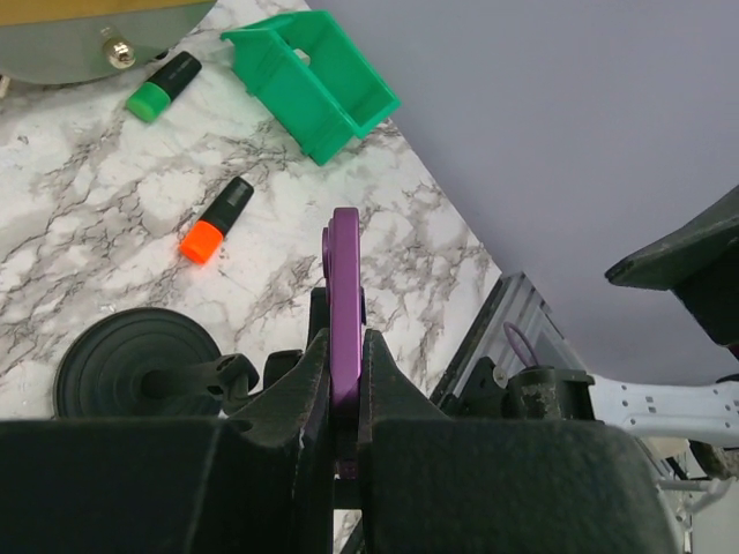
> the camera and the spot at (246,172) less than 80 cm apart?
yes
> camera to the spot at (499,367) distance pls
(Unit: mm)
approx. 622 mm
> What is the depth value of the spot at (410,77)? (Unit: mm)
approx. 673 mm
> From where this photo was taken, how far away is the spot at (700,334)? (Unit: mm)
approx. 668 mm
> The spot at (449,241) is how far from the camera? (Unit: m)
approx. 0.666 m
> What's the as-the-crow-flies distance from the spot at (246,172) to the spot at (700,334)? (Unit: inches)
approx. 26.7 in
